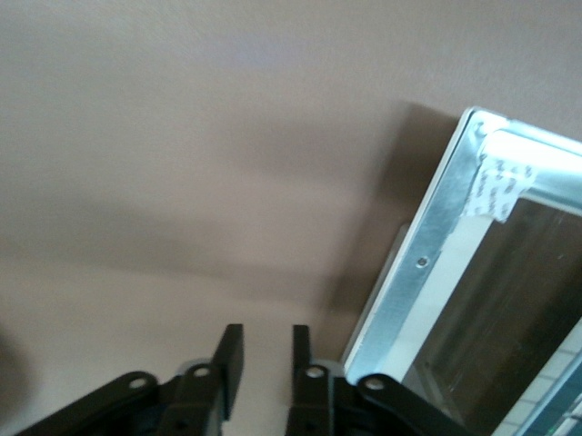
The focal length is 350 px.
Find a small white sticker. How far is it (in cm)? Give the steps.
Position in the image: (502, 179)
Opposite edges: (491, 216), (511, 162)
Span in the image = √((511 − 491)² + (216 − 162)²) = 58 px
True span ≈ 3.1 cm
Depth = focal length × true span ÷ span in the image = 350 × 3.1 ÷ 58 = 18.7 cm
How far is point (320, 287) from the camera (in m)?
0.248
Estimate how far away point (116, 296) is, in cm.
24.0
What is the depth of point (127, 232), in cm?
22.2
